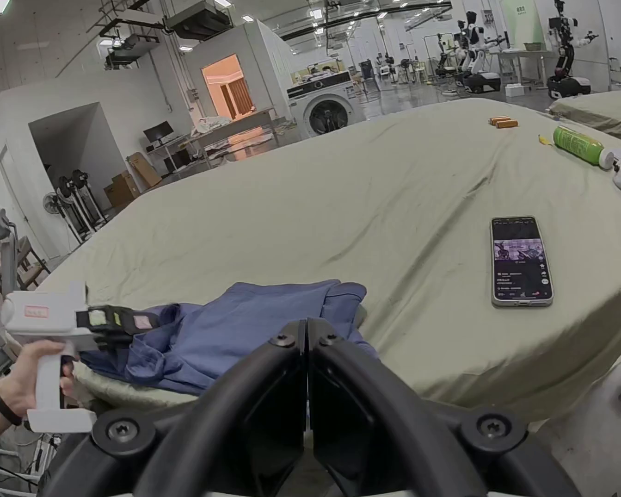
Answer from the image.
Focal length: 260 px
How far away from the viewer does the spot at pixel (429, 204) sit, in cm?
42.4 centimetres
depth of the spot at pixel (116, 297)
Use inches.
19.4 inches
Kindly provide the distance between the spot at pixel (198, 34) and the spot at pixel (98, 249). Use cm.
681.4 centimetres
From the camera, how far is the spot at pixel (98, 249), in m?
0.816 metres
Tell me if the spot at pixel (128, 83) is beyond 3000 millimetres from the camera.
yes
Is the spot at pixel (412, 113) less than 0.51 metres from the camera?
no
